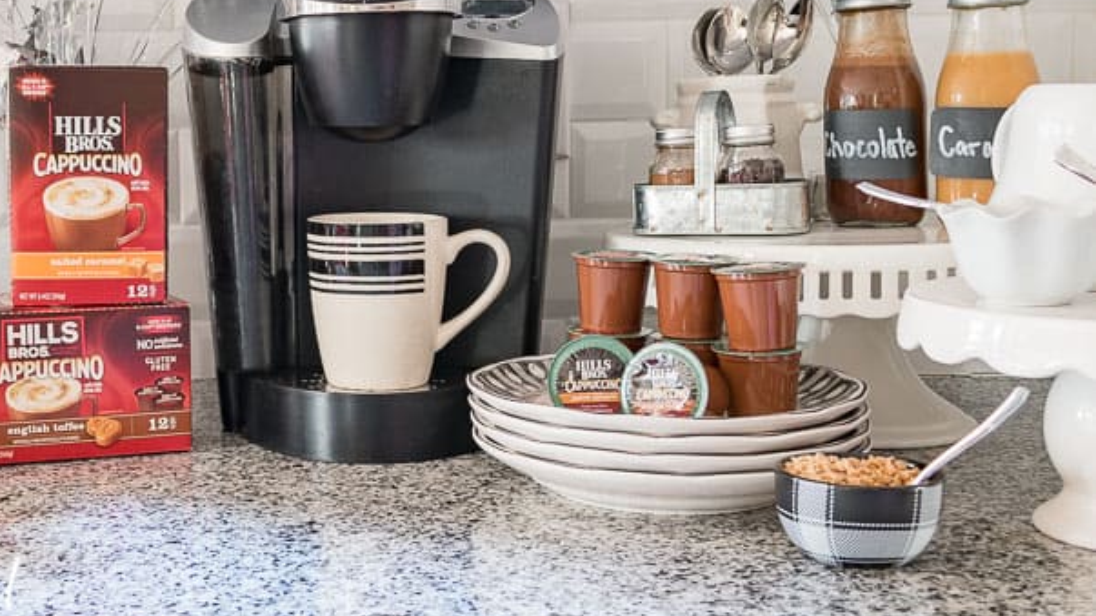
Next: overall length of the white cake stand at [855, 311]. I need it in centimeters. It's about 25 cm long.
Whats the length of the white ceramic dish at [535, 402]
I need it in centimeters. It comes to about 23 cm.
depth from camera for the white cake stand at [855, 311]
I need it in centimeters. Roughly 123 cm.
